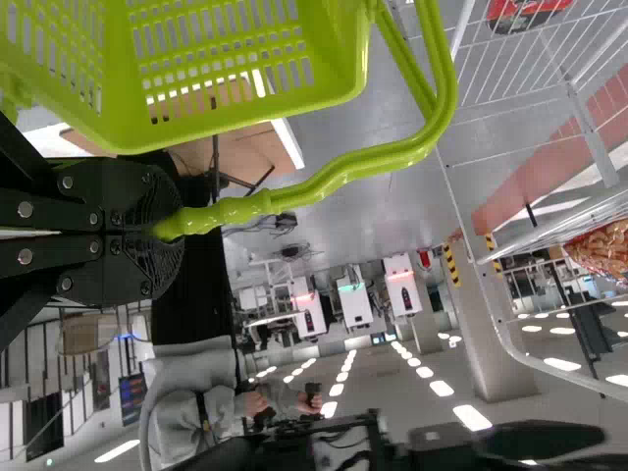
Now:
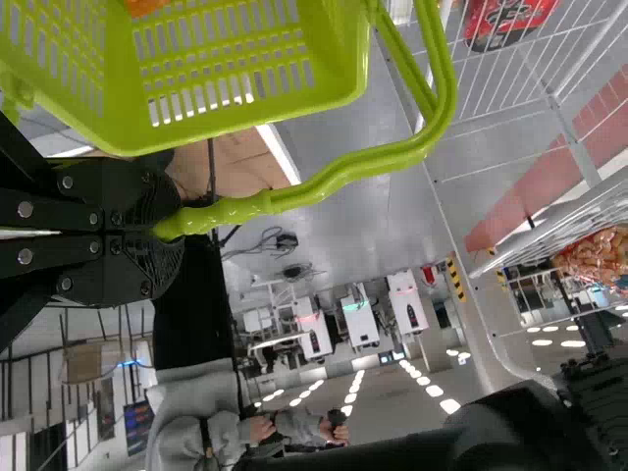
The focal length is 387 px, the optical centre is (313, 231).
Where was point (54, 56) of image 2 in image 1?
moved
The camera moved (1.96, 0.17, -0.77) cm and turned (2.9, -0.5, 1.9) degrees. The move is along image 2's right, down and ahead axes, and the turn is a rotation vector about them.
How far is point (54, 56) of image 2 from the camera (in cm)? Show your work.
Same point in image 1: it moved, so can't triangulate
Depth by eye: about 25.7 cm
